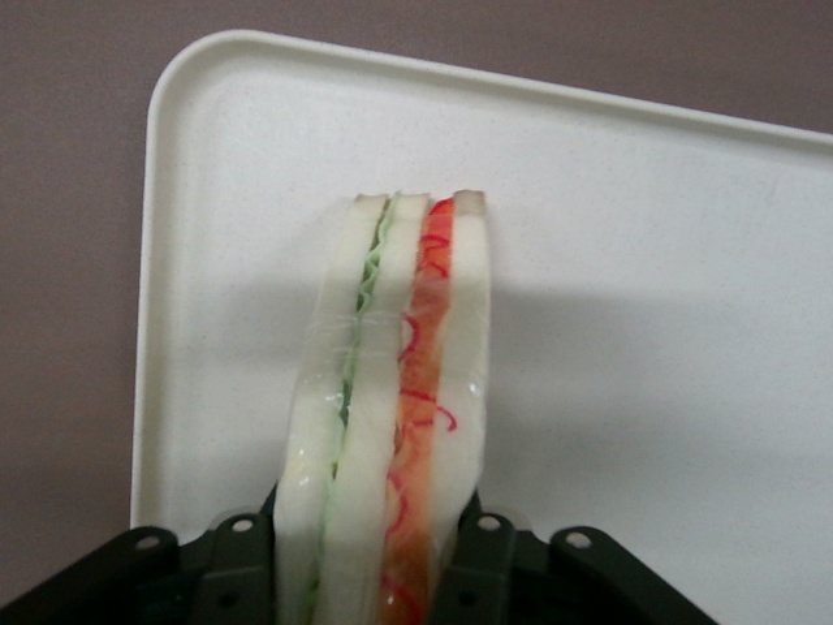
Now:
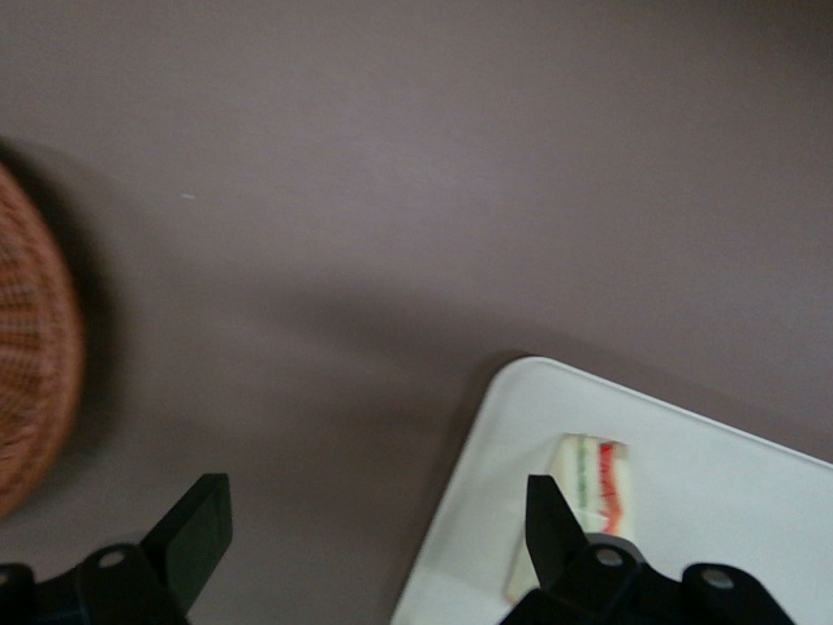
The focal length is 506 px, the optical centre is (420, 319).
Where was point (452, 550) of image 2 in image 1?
[212, 472]
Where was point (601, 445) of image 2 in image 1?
[433, 206]
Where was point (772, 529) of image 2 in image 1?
[813, 314]
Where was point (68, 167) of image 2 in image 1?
out of view
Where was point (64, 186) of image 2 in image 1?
out of view
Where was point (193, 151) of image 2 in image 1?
out of view
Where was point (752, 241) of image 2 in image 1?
out of view
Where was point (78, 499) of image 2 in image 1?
out of view
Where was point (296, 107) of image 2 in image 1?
out of view
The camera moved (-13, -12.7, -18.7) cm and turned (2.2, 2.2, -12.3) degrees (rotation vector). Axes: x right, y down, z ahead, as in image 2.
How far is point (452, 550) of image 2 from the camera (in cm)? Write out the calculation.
Match in image 1: (212, 472)
Lens distortion: small
Without the rotation = (212, 472) rotated by (-2.2, -2.2, 12.3) degrees = (156, 445)
Disparity in x = 156 - 452 = -296 px
Pixels from centre = 156 - 420 = -264 px
Depth = (focal length × move right - pixels from centre × move ahead) / disparity = (506 × (-13) - (-264) × (-18.7)) / (-296) = (-6578 - 4936.8) / (-296) = -11514.8 / (-296) = 38.9 cm
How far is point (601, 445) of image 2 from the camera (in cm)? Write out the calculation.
Match in image 1: (433, 206)
Lens distortion: small
Without the rotation = (433, 206) rotated by (-2.2, -2.2, 12.3) degrees = (435, 229)
Disparity in y = 229 - 445 = -216 px
Pixels from centre = 229 - 319 = -90 px
Depth = (focal length × move down - pixels from centre × move ahead) / disparity = (506 × (-12.7) - (-90) × (-18.7)) / (-216) = (-6426.2 - 1683) / (-216) = -8109.2 / (-216) = 37.5 cm
